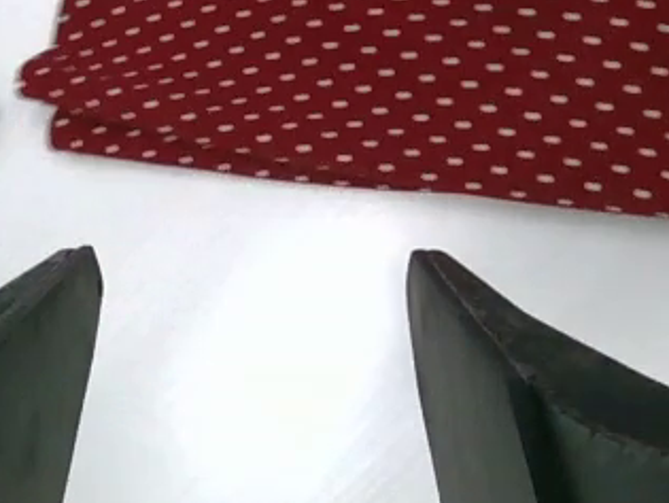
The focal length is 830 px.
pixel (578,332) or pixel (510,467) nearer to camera Pixel (510,467)
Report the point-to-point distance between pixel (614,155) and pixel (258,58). 15.5cm
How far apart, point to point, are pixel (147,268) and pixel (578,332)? 18.8cm
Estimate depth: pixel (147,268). 38.0cm
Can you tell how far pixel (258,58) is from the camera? 36.4cm
